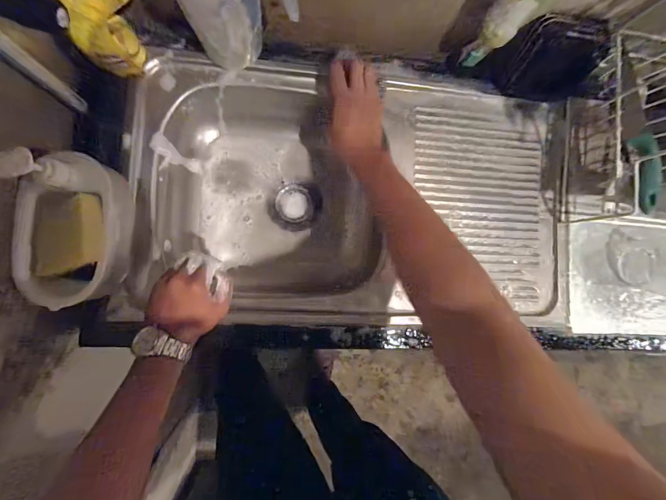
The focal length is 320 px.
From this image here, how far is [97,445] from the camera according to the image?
1.138 feet

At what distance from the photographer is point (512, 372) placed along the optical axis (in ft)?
1.05

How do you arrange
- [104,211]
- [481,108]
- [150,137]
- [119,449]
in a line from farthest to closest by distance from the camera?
[481,108], [150,137], [104,211], [119,449]

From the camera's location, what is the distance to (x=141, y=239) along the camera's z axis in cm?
49.1

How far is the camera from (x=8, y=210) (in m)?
0.39

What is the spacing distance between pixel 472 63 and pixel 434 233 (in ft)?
1.20

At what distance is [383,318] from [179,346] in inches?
11.80

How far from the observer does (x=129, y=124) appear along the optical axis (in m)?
0.48

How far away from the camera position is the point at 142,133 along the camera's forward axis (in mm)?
482

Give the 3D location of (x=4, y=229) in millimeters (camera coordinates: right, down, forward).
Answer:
(-397, -26, 384)

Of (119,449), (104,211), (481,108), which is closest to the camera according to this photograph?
(119,449)

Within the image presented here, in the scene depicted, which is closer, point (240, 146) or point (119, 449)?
point (119, 449)

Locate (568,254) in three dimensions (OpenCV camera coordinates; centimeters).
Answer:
(42.6, 0.7, 58.4)

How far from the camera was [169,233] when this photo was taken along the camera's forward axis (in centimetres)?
52.8

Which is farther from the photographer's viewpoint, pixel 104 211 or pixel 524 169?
pixel 524 169

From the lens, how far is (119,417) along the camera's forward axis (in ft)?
1.24

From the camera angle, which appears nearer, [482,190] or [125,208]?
[125,208]

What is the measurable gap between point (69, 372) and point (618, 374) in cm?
247.6

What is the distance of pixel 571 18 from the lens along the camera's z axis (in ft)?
1.48

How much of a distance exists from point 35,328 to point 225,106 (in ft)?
1.50

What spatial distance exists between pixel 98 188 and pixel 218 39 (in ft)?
0.81

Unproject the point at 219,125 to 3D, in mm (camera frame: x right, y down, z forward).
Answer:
(-216, -238, 601)

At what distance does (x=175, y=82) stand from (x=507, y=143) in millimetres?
571
